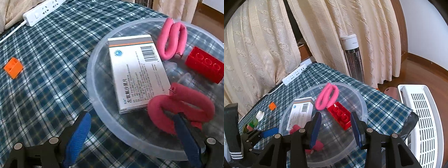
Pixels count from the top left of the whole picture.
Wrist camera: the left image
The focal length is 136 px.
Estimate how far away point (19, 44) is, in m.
0.243
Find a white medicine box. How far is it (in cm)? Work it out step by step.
Pixel: (138, 73)
Edges: (112, 76), (163, 66)
Apparent size = sqrt((163 - 112)^2 + (76 - 66)^2) = 52 px
True size: about 6.3 cm
Distance from the camera = focal length * true size / apparent size = 136 * 6.3 / 52 = 16.5 cm
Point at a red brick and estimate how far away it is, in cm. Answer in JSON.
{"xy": [206, 65], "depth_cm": 17.9}
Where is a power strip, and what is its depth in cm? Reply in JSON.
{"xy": [48, 7], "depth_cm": 31.6}
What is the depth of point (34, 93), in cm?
16.7
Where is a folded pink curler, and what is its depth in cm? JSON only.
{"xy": [172, 41], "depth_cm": 19.9}
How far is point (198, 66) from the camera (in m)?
0.186
